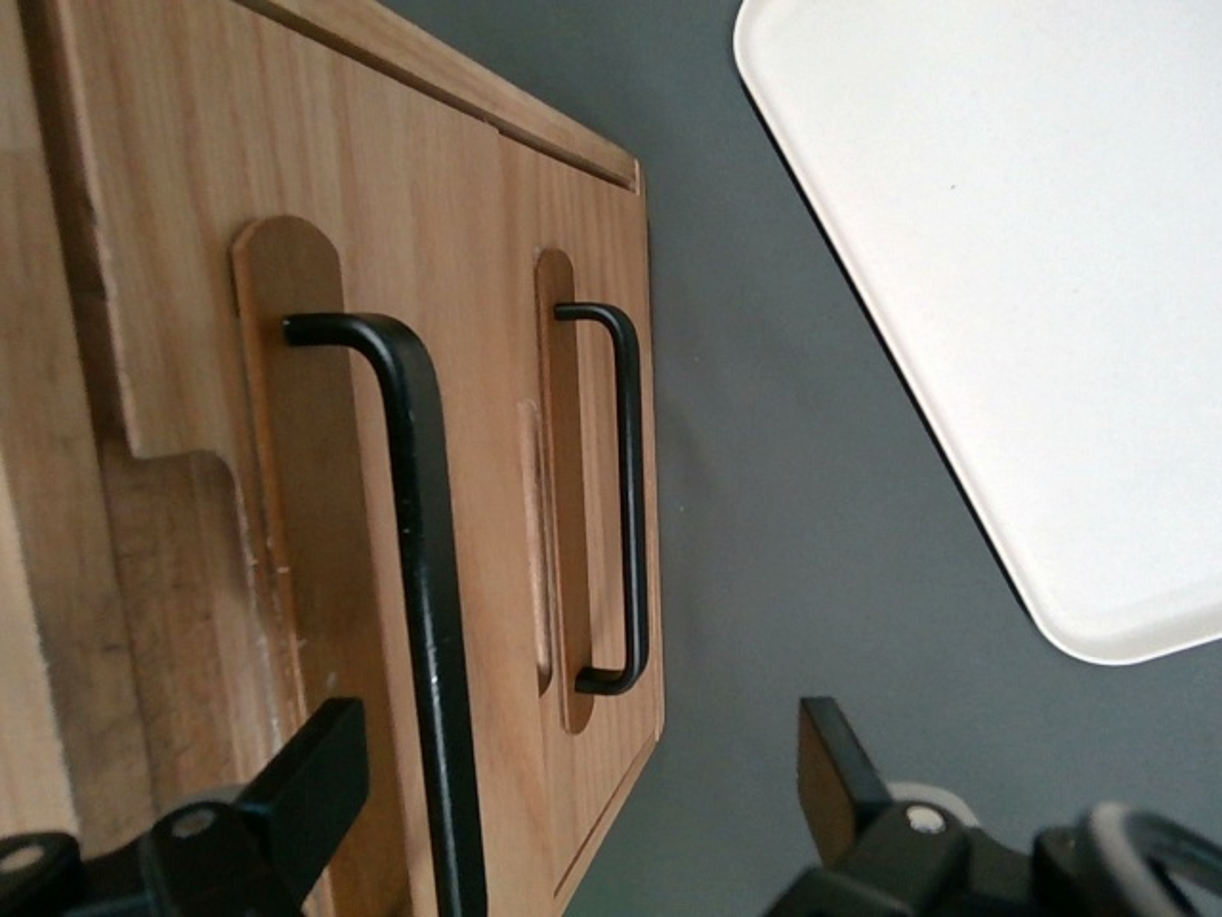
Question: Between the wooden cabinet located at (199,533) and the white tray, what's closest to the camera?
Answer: The wooden cabinet

